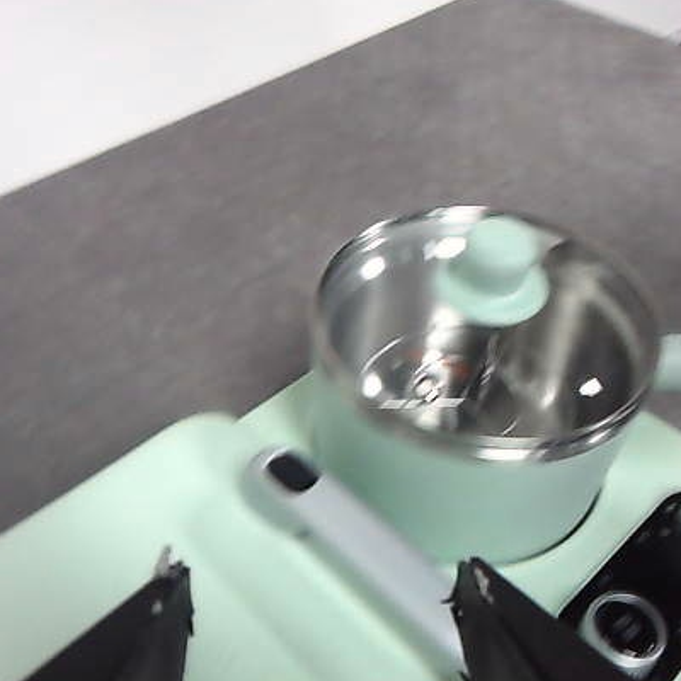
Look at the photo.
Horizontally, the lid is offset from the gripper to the right.
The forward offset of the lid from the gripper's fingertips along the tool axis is 10.6 inches.
